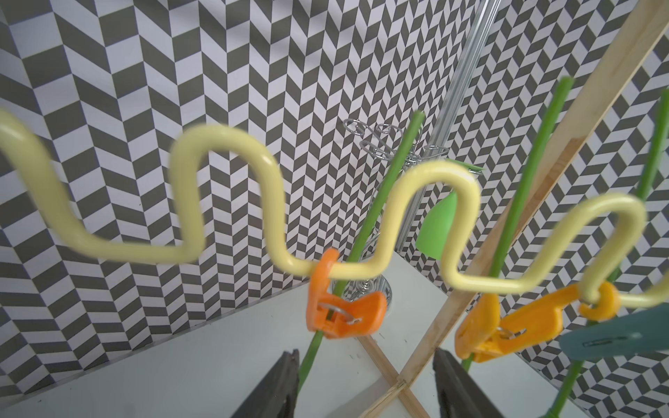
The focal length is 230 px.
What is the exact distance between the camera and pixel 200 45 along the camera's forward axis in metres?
0.239

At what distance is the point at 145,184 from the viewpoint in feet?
0.876

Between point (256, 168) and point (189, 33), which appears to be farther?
point (189, 33)

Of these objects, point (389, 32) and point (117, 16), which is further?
point (389, 32)

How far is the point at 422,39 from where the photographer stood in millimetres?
420

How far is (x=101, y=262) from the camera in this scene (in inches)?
10.86

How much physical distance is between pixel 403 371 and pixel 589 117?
0.375 m

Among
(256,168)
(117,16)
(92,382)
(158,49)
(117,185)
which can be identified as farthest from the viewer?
(92,382)

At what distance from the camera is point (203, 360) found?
36.2cm

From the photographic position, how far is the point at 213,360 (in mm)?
366

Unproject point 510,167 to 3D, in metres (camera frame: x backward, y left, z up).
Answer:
(-0.529, -0.353, 0.121)

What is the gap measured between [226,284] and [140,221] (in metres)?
0.169

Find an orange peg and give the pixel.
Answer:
[344,315]

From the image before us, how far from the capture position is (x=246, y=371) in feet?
1.203

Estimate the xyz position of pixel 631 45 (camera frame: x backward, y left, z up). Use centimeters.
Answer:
(-16.8, -19.8, 12.2)

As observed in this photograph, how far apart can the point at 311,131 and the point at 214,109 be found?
140 mm

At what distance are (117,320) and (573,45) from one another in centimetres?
85.1

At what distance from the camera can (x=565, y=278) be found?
502 mm
